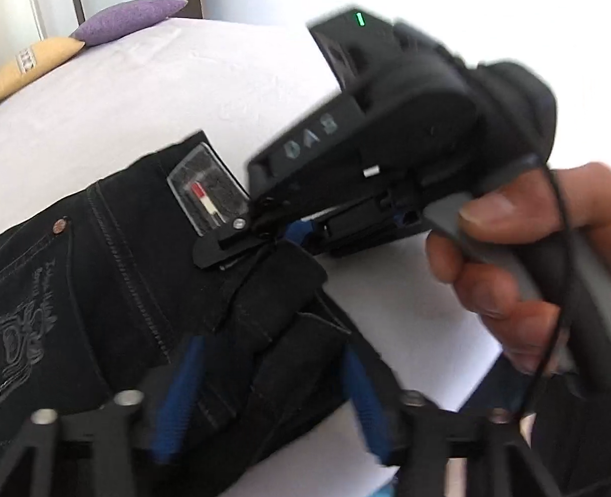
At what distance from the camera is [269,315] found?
128 millimetres

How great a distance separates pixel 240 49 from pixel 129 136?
301 mm

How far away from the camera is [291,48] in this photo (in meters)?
0.451

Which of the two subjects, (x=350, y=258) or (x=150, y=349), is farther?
(x=350, y=258)

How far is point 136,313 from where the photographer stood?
15.0 centimetres

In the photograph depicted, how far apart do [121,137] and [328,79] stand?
274mm

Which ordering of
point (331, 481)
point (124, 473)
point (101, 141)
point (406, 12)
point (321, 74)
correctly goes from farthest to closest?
point (406, 12) > point (321, 74) > point (101, 141) > point (331, 481) > point (124, 473)

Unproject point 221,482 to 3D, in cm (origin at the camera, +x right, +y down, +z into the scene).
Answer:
(-3.6, 11.1, 11.0)

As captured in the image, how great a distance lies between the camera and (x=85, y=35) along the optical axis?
705 mm

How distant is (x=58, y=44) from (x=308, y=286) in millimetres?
1292

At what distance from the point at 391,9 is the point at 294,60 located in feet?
3.224

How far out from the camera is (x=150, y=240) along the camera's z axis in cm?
17.3

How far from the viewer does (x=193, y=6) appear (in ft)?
5.877

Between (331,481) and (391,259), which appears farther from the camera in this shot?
(391,259)

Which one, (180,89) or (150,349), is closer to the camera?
(150,349)

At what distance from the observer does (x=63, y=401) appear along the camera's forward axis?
0.115 metres

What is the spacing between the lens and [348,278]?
0.597ft

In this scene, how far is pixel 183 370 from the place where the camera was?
8.7cm

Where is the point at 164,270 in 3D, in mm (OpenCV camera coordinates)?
(-81, 13, 164)

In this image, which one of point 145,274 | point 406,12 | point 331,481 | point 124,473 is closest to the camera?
point 124,473

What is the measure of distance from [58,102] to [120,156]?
385 millimetres

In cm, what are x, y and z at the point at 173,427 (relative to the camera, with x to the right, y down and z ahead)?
(-3.3, 4.7, 6.4)

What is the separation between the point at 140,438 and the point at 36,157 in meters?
0.434
